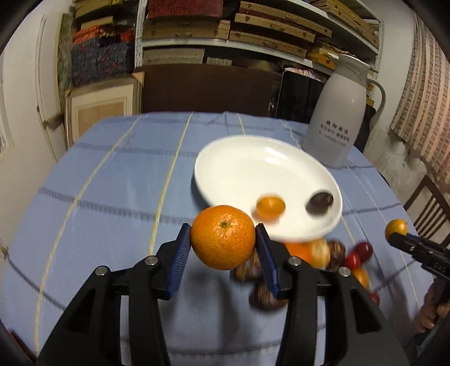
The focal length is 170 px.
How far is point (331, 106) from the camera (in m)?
0.318
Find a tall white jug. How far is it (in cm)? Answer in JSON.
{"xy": [337, 118], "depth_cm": 31.7}
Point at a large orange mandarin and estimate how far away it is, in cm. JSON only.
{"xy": [223, 237], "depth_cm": 9.9}
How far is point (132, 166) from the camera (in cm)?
29.6
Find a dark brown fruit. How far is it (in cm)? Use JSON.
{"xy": [321, 200], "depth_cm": 23.2}
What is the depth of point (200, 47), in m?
0.830
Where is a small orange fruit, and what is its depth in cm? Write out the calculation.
Location: (270, 207)
Endpoints: (270, 195), (270, 220)
Span in the image = 220 − 195 = 25 px
Actual span ≈ 3.2 cm
Depth = focal length × actual span ÷ span in the image = 170 × 3.2 ÷ 25 = 21.8 cm
